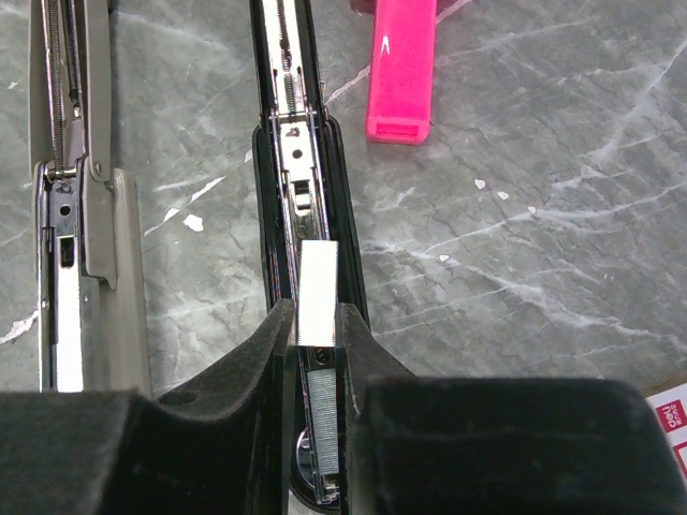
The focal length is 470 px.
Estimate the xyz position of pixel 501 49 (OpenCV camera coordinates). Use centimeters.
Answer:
(7.0, -9.1, 20.4)

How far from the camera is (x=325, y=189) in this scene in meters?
0.169

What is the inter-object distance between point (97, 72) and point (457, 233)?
0.161 meters

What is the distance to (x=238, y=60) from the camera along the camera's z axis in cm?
20.4

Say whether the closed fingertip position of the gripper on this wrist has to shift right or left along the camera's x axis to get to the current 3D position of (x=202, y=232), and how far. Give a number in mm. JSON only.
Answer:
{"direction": "left", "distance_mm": 52}

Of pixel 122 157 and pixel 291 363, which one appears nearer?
pixel 291 363

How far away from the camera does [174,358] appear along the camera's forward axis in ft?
0.618

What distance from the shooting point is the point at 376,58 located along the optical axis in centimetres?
18.9

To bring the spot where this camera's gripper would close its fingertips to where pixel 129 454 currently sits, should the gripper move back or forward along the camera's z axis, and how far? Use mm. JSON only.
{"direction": "back", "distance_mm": 114}

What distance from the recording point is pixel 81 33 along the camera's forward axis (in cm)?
18.4

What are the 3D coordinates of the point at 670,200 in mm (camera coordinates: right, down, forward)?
(137, -24, 196)

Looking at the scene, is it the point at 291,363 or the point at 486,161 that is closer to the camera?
the point at 291,363

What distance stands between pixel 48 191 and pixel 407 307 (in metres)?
0.145

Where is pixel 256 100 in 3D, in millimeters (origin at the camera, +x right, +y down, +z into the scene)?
(-38, -69, 202)

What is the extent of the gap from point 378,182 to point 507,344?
85 millimetres

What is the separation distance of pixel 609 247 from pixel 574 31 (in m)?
0.097

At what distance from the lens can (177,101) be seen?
0.202 metres

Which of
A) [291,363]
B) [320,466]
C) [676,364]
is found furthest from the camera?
[676,364]

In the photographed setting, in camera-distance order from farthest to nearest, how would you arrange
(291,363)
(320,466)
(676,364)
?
(676,364), (320,466), (291,363)

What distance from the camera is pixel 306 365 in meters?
0.164

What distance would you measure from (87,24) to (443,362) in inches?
7.73

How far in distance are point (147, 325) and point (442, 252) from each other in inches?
4.94

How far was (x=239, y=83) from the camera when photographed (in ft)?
0.666

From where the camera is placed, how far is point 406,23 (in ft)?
0.618

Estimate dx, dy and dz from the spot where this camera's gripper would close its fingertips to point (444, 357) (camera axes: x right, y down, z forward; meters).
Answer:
(0.048, 0.022, 0.039)

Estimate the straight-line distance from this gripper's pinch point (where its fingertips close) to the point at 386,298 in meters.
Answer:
0.049
